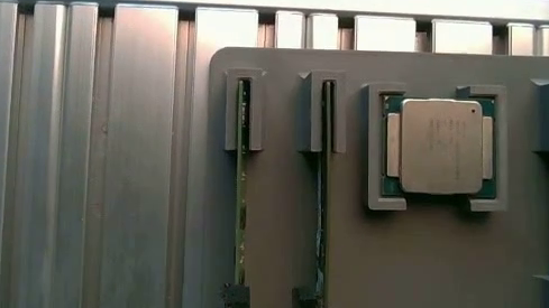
Operator: What's the grasp width for the square silver processor at pixel (x=442, y=130) in mm? No need to be exact. Don't use digits.
Robot: thirty-seven millimetres
Operator: Please tell me the depth of the square silver processor at pixel (x=442, y=130) as seen from the camera. Answer in mm. No need to be exact. Don't use digits.
Robot: one hundred ninety-nine millimetres
